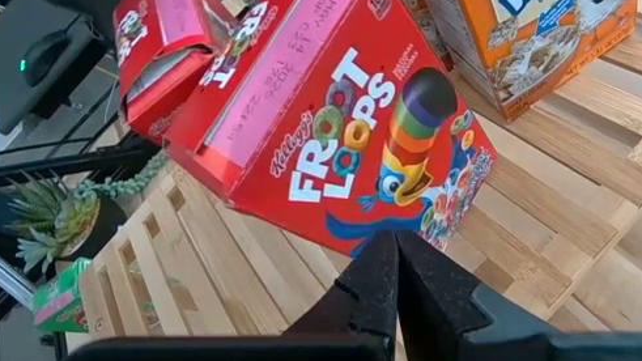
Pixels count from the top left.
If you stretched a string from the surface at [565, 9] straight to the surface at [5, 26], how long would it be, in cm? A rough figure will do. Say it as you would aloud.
One hundred forty-four centimetres
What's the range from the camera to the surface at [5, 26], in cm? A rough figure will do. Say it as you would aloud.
One hundred twenty centimetres
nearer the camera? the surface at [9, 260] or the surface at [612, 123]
The surface at [612, 123]
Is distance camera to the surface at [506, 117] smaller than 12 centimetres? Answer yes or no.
No
